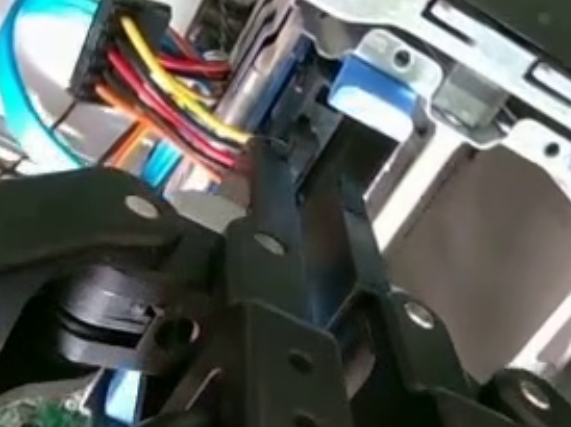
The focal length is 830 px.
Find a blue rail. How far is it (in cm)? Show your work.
Location: (380, 84)
Endpoints: (334, 77), (415, 119)
Apparent size = √((415 - 334)² + (119 - 77)²) = 91 px
Real size ≈ 1.8 cm
Depth = focal length · real size / apparent size = 830 · 1.8 / 91 = 16.4 cm
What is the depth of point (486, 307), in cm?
24.7
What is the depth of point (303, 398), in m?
0.087
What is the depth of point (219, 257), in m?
0.120
